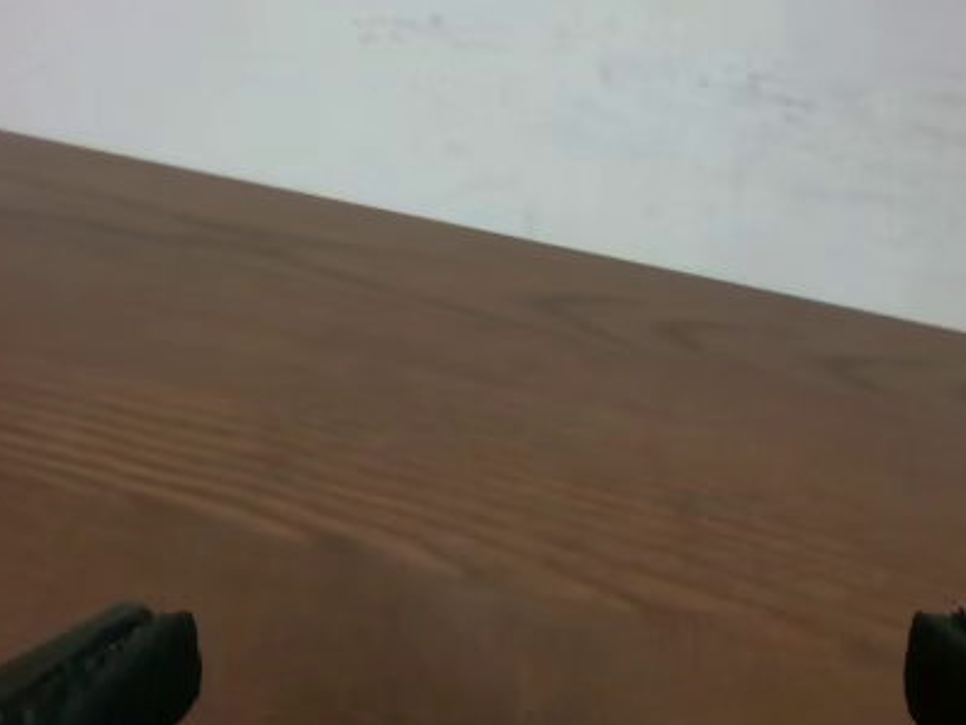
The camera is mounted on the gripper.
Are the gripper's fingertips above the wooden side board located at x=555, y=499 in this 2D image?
No.
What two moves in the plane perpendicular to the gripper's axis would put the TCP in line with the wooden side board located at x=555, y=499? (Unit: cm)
The gripper should go 0.1 cm left and 15.3 cm down.
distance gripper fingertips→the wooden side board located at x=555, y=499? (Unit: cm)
Estimated at 29.2 cm.
